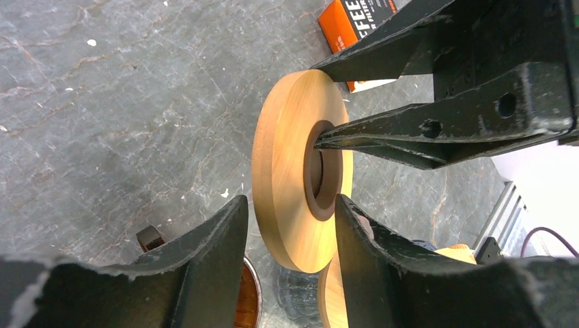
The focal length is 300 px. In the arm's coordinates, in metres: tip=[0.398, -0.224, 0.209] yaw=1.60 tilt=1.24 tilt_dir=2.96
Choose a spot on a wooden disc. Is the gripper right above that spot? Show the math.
Wooden disc: pixel (304, 108)
Where the gripper would land: (290, 201)
Error right in the picture ≈ 0.003 m
Error up in the picture ≈ 0.048 m
Picture right, in the arm's axes = (cos(yaw), sin(yaw)) = (cos(1.60), sin(1.60)) = (-0.029, 1.000)
Picture up, in the arm's axes = (-sin(yaw), cos(yaw)) = (-1.000, -0.029)
Move = error right × picture right + error up × picture up = 0.003 × (-0.029, 1.000) + 0.048 × (-1.000, -0.029) = (-0.048, 0.002) m
Target = tip + move = (0.398, -0.224) + (-0.048, 0.002) = (0.350, -0.222) m
Length of the move = √((-0.048)² + 0.002²) = 0.048 m
Lined up (within 0.02 m)? 0.048 ≥ 0.02, so no
